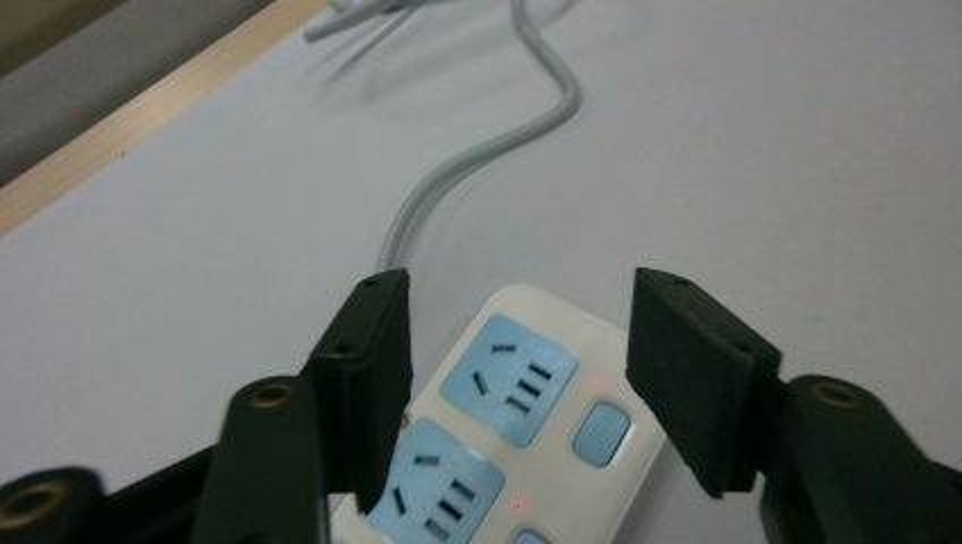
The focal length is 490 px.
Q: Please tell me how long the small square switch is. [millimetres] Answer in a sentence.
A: The length of the small square switch is about 18 millimeters.
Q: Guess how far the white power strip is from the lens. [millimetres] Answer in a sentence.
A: The white power strip appears at a camera distance of 150 millimeters.
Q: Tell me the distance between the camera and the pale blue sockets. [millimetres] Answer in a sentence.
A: Looking through the camera, the pale blue sockets are about 157 millimeters away.
